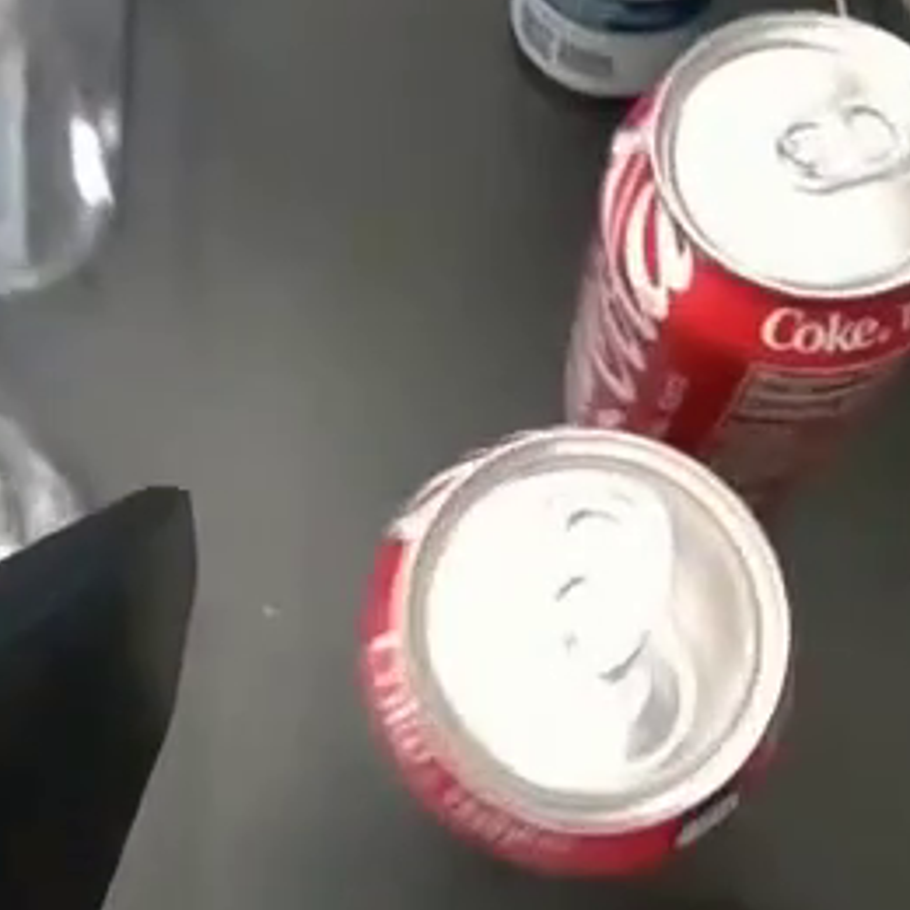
Operator: To grasp the can at [579, 621], what opening width is needed?
(a) 3.3 centimeters
(b) 6.1 centimeters
Robot: (b)
Operator: What is the distance between the camera and the can at [579, 621]?
(a) 26.8 centimeters
(b) 15.9 centimeters
Robot: (b)
